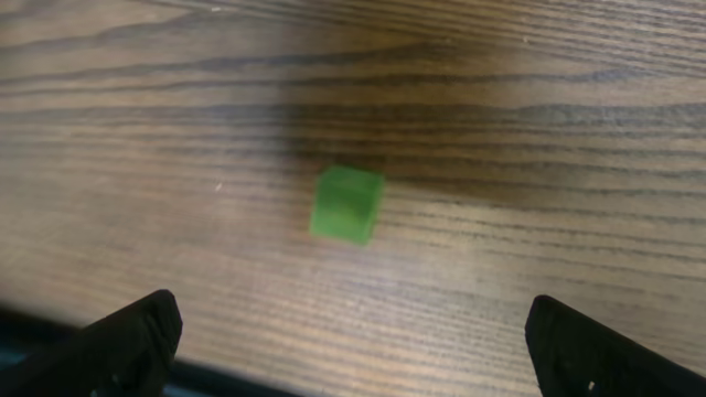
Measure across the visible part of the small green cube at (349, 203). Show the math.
True span ≈ 2.7 cm
Edge pixels: (314, 196), (378, 210)
Apparent span = √((378 - 314)² + (210 - 196)²) = 66 px
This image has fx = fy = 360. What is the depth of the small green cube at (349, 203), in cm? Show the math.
Depth = focal length × true span / apparent span = 360 × 2.7 / 66 = 14.7 cm
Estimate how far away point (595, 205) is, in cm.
15.7
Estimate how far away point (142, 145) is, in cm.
19.1
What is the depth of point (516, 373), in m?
0.19
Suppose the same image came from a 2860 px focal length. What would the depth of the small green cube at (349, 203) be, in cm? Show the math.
Depth = focal length × true span / apparent span = 2860 × 2.7 / 66 = 117.0 cm
